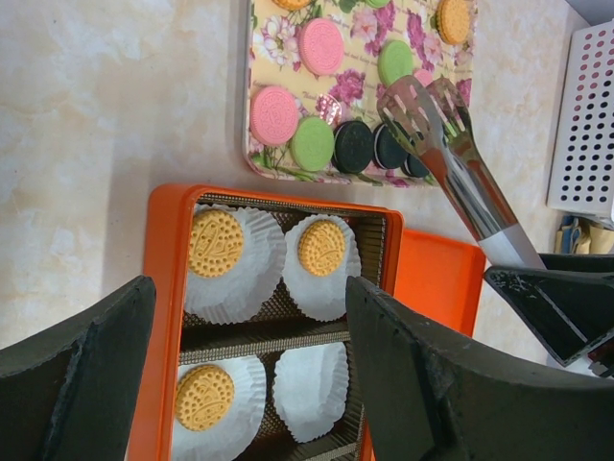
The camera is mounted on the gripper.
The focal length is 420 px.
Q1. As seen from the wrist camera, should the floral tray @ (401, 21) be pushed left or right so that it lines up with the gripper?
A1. left

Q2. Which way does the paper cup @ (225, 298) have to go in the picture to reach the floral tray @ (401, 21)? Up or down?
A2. up

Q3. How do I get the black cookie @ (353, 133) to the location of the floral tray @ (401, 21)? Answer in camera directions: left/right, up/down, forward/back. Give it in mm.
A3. right: 56 mm / up: 117 mm / forward: 34 mm

